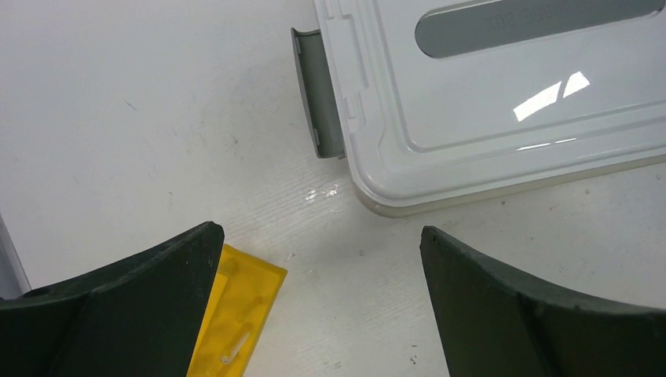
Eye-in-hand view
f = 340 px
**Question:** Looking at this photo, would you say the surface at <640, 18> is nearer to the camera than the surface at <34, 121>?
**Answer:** Yep

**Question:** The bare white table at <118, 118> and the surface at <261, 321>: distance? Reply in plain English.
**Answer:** About 0.288m.

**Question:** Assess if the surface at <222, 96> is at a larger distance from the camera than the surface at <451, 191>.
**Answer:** Yep

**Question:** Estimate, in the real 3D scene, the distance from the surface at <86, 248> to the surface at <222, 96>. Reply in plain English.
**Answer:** Roughly 0.237m.

